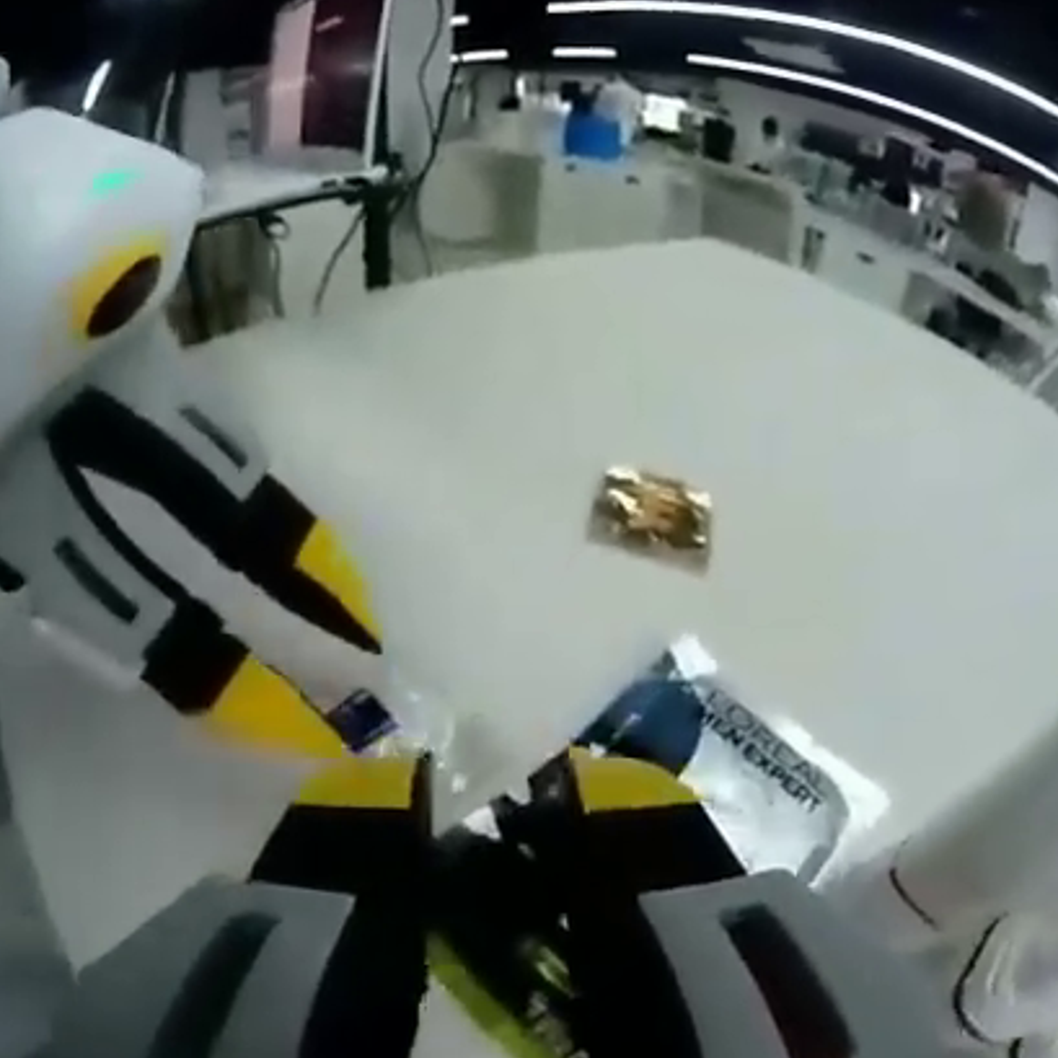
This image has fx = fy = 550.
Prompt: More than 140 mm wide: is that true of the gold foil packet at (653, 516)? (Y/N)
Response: N

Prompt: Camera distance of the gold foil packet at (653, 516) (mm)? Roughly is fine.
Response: 286 mm

